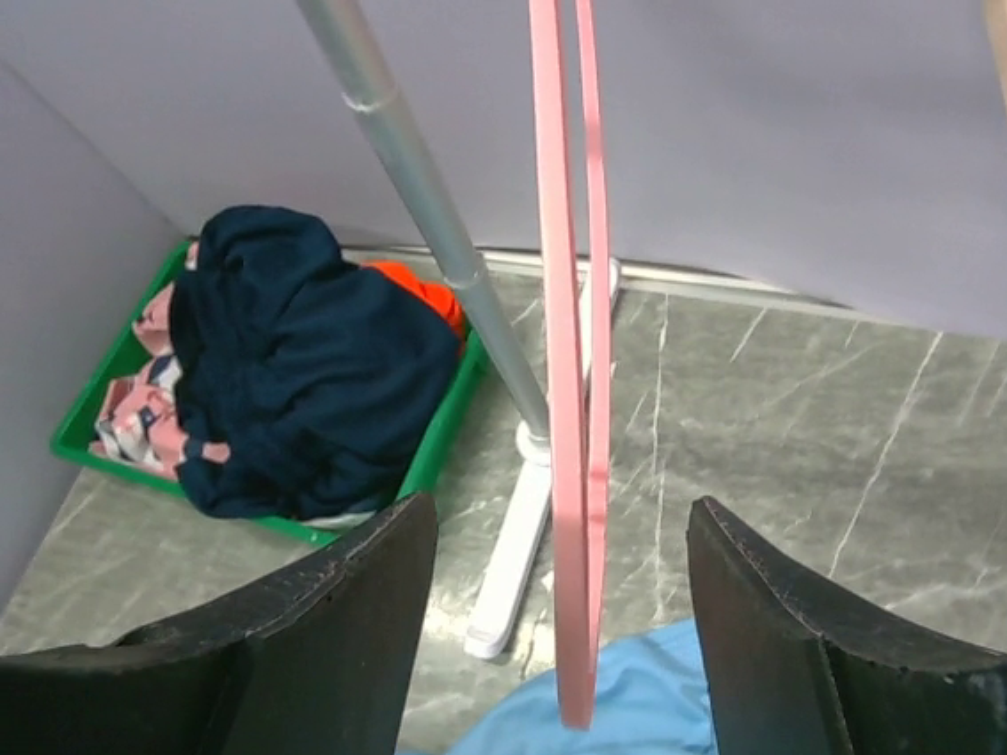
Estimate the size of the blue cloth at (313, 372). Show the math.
Actual size ≈ 26.4 cm
Edge pixels: (308, 518), (320, 221)
Apparent size = √((320 - 308)² + (518 - 221)²) = 297 px
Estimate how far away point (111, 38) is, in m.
0.569
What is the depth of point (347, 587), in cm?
9.5
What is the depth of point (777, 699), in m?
0.077
